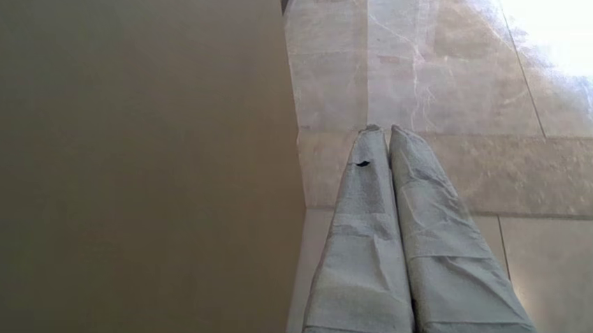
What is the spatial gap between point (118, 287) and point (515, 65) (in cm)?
129.4

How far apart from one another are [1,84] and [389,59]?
125.5 cm

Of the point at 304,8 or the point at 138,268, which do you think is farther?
the point at 304,8

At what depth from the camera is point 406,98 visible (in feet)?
3.992

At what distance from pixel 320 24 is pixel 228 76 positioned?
1.139 metres

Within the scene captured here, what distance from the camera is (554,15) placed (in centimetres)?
145.5

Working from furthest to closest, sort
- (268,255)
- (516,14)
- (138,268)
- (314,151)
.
(516,14)
(314,151)
(268,255)
(138,268)

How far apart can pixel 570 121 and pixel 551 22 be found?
1.723ft

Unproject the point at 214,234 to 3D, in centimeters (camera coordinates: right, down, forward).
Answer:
(-7.9, 6.7, 45.5)

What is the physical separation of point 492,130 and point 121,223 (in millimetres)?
1002

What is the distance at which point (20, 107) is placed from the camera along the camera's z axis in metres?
0.215

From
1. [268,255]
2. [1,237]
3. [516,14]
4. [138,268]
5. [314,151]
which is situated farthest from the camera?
[516,14]

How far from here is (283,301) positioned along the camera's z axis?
78.3 centimetres

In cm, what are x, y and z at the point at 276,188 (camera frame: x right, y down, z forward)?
(-2.9, 3.4, 71.6)

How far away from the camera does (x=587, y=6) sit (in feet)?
4.858

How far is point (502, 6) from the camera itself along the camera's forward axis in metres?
1.532

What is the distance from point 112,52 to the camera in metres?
0.283

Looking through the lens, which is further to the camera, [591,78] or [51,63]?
[591,78]

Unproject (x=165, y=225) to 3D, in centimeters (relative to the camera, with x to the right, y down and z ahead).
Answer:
(-9.7, 4.5, 35.5)

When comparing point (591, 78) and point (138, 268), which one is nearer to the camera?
point (138, 268)

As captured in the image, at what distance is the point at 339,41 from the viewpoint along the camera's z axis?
1.461 metres

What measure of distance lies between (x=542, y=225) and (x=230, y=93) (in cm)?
71.8

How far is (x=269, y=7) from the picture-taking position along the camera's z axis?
649 millimetres
